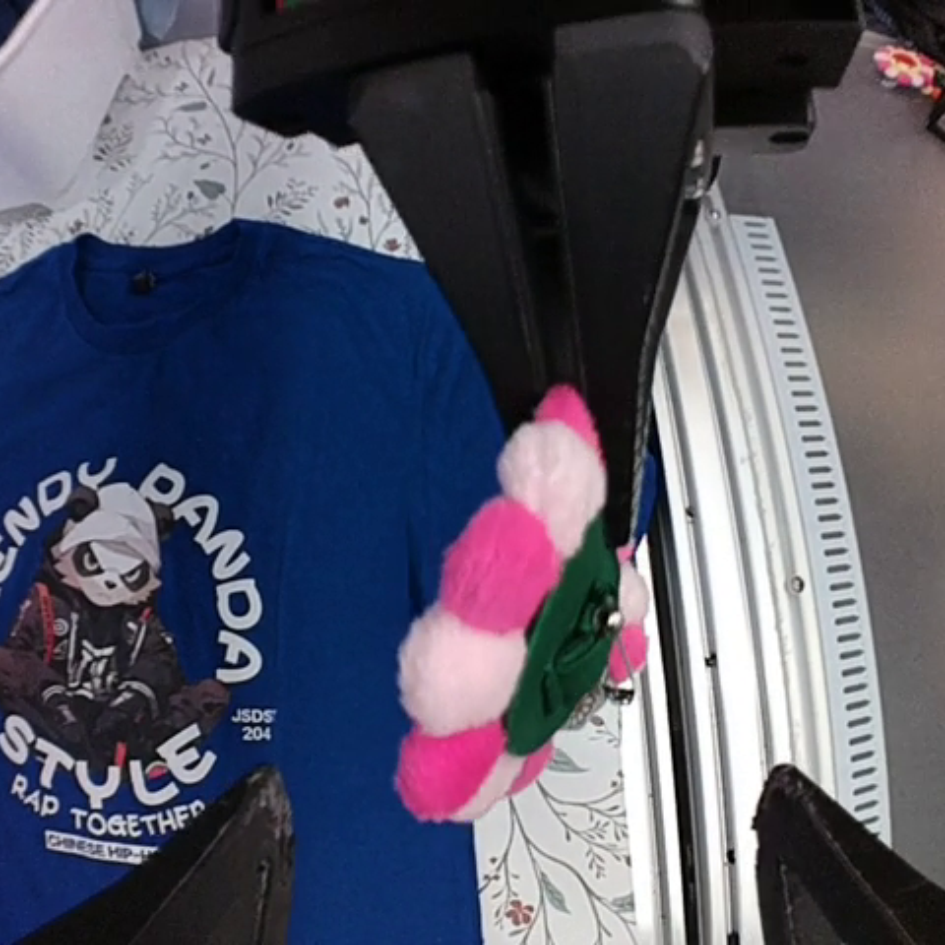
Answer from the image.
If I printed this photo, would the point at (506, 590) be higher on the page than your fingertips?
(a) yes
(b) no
a
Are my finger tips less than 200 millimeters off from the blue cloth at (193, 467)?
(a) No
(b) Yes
a
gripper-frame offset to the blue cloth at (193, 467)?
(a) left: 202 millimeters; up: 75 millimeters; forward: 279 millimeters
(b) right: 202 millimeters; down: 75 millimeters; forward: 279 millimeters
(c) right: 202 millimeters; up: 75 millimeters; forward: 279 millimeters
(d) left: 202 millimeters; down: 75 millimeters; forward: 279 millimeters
d
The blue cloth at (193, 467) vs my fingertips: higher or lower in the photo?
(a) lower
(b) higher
b
